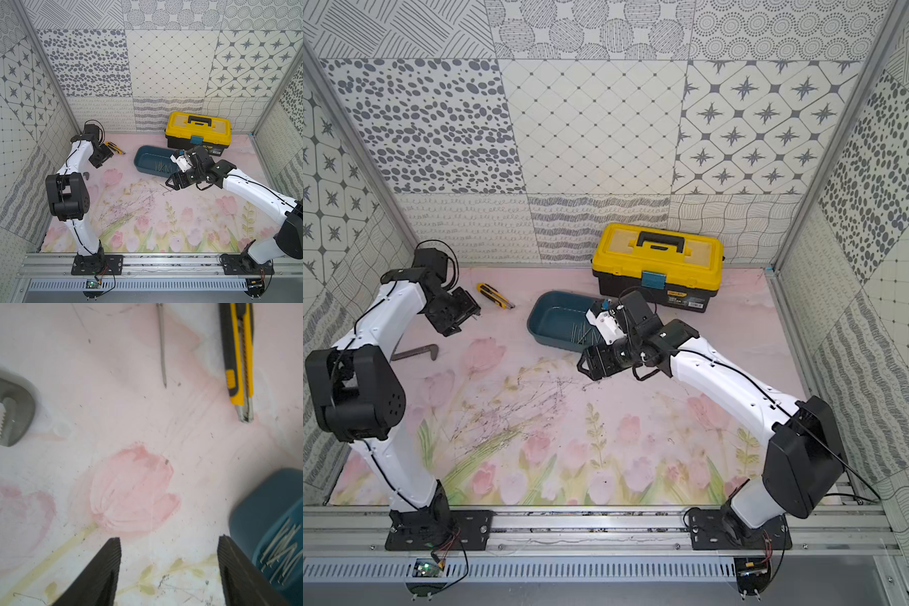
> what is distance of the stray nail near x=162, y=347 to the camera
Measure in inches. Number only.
6.8
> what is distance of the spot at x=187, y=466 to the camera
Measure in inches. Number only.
8.3
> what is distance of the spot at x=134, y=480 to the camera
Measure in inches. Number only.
8.0
